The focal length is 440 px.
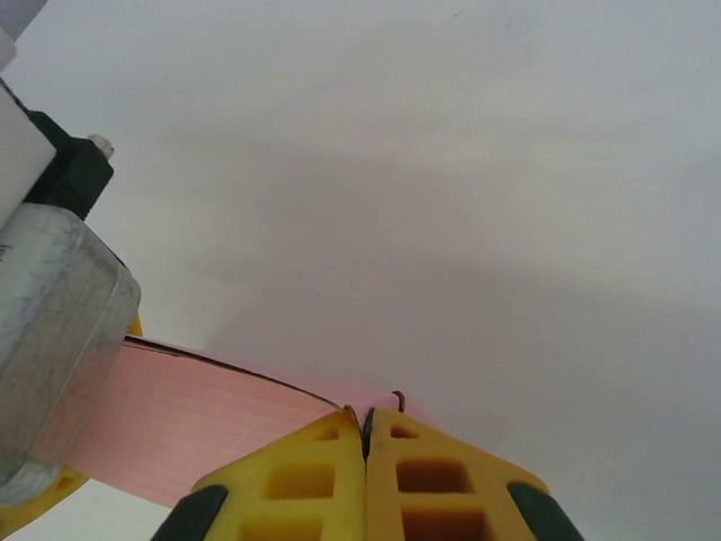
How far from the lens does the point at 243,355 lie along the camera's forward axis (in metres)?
0.25

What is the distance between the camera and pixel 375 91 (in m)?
0.31

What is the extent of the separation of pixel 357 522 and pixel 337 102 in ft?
0.98

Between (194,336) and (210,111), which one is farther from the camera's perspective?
(210,111)

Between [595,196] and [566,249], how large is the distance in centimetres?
3.4

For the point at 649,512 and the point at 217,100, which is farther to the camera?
the point at 217,100

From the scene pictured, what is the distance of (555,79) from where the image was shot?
0.27 m

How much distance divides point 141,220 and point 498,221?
24.9 centimetres

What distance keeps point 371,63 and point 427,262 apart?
0.559 feet

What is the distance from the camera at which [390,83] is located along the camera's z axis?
30.5 cm

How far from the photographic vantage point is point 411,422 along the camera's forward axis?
8.5 cm

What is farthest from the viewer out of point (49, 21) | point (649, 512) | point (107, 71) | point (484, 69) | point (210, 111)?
point (49, 21)

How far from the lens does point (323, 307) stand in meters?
0.24

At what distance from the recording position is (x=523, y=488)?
6.3cm

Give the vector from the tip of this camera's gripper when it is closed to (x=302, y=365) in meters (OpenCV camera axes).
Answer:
(-0.033, 0.015, 0.139)

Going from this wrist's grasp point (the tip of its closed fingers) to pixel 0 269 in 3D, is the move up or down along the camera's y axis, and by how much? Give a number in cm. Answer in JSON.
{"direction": "up", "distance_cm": 3.6}

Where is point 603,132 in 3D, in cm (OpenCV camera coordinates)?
(13.3, -7.6, 24.0)

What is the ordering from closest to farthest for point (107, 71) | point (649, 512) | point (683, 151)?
point (649, 512) < point (683, 151) < point (107, 71)

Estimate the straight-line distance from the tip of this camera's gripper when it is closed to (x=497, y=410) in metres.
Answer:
0.12

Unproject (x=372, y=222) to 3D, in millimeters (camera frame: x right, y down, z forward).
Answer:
(6, -28, 259)

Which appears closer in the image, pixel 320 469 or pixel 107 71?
pixel 320 469

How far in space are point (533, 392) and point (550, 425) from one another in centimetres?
1.5

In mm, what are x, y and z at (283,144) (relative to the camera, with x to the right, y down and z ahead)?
(-56, -88, 310)

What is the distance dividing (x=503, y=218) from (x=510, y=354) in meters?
0.07

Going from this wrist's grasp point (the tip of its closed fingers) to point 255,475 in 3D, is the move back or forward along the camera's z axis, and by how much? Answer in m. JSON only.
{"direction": "back", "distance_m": 0.026}

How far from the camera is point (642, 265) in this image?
0.20 metres

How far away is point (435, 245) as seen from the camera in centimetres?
24.1
